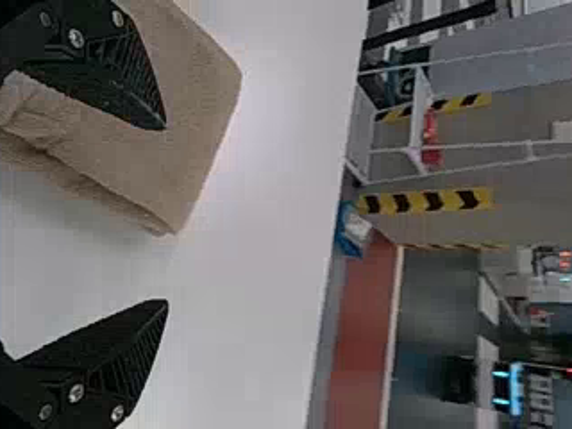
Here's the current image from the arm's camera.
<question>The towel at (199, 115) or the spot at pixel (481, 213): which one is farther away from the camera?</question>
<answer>The spot at pixel (481, 213)</answer>
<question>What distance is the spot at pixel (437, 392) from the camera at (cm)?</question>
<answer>371.0 cm</answer>
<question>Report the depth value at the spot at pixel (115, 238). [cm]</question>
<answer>32.0 cm</answer>
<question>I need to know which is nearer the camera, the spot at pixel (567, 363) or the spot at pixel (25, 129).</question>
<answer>The spot at pixel (25, 129)</answer>
